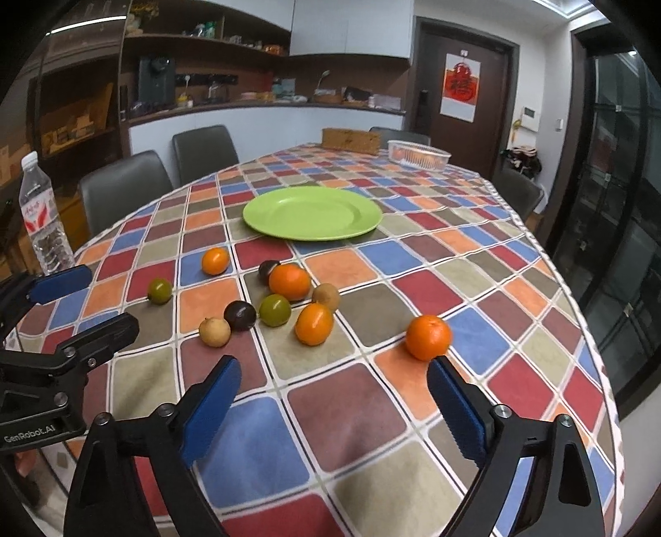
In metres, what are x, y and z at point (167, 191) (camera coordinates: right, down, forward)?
(-0.634, -0.357, 0.773)

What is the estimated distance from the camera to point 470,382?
0.592ft

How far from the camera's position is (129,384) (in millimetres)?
148

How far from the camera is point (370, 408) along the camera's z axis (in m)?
0.16

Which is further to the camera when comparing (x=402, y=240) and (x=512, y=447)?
(x=402, y=240)

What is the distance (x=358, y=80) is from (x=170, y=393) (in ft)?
8.02

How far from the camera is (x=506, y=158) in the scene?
163.3 centimetres

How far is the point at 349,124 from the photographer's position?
5.785ft

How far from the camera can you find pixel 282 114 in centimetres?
158.2

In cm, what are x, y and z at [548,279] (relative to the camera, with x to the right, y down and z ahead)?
(36.7, -1.0, 32.2)

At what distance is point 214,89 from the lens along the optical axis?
1.20 m

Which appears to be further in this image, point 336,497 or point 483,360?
point 483,360

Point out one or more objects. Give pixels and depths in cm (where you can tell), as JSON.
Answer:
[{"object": "worktop", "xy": [372, 413], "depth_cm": 16.1}, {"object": "water bottle", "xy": [41, 215]}, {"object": "green plate", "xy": [312, 213], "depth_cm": 40.2}]

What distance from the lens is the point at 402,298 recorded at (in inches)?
10.18

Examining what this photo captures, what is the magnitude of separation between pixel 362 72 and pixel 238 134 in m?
1.31

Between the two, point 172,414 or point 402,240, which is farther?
point 402,240

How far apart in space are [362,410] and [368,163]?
0.82m

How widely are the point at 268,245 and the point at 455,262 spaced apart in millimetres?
255
